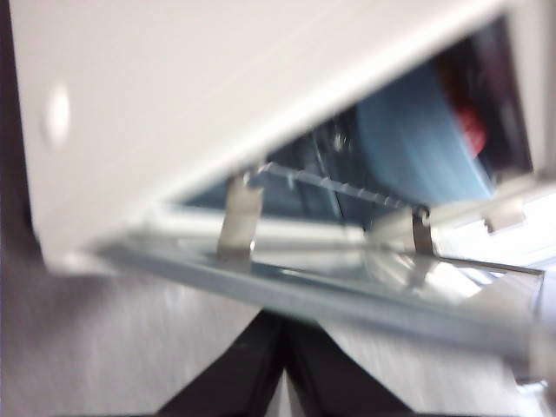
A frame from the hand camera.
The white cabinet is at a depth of 119 mm.
